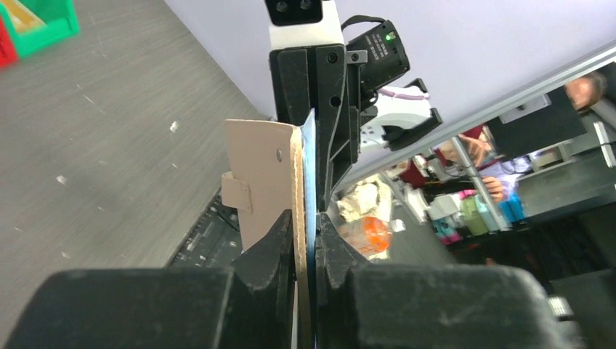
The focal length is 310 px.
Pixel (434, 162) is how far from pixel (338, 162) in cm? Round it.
85

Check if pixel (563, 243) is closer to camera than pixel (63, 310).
Nope

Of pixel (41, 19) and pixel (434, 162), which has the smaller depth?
pixel (41, 19)

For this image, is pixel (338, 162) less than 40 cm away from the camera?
Yep

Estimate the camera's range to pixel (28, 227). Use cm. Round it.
38

